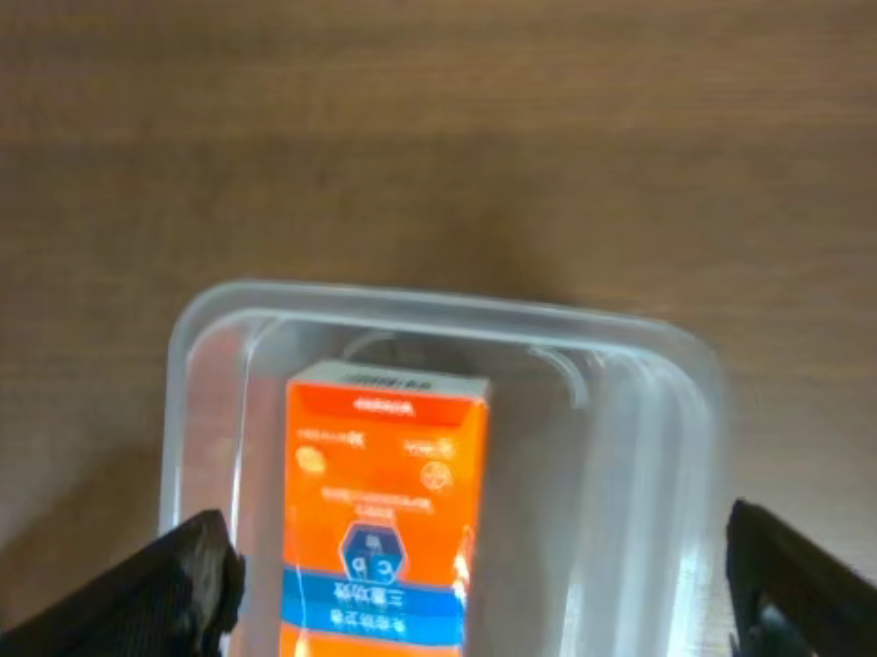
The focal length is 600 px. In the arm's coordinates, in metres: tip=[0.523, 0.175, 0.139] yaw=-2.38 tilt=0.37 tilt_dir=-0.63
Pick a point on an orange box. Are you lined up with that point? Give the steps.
Orange box: at (384, 426)
Where the gripper would land: (473, 436)
Gap right in the image ≈ -0.024 m
Gap up in the image ≈ 0.002 m
Image right, in the arm's axes = (cos(yaw), sin(yaw)) = (cos(-2.38), sin(-2.38)) = (-0.724, -0.690)
Image up, in the arm's axes = (-sin(yaw), cos(yaw)) = (0.690, -0.724)
Move = gap right × image right + gap up × image up = -0.024 × (-0.724, -0.690) + 0.002 × (0.690, -0.724) = (0.019, 0.015) m
Goal = tip + move = (0.523, 0.175) + (0.019, 0.015) = (0.542, 0.190) m
Distance to move = √(0.019² + 0.015²) = 0.024 m
Lined up (within 0.02 m)? 0.024 ≥ 0.02, so no
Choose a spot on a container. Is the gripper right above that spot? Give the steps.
Container: at (603, 473)
Where the gripper would land: (473, 436)
Gap right in the image ≈ 0.049 m
Gap up in the image ≈ -0.033 m
Image right, in the arm's axes = (cos(yaw), sin(yaw)) = (cos(-2.38), sin(-2.38)) = (-0.724, -0.690)
Image up, in the arm's axes = (-sin(yaw), cos(yaw)) = (0.690, -0.724)
Move = gap right × image right + gap up × image up = 0.049 × (-0.724, -0.690) + (-0.033) × (0.690, -0.724) = (-0.058, -0.010) m
Goal = tip + move = (0.523, 0.175) + (-0.058, -0.010) = (0.465, 0.165) m
Distance to move = √((-0.058)² + (-0.010)²) = 0.059 m
Lined up (within 0.02 m)? 0.059 ≥ 0.02, so no
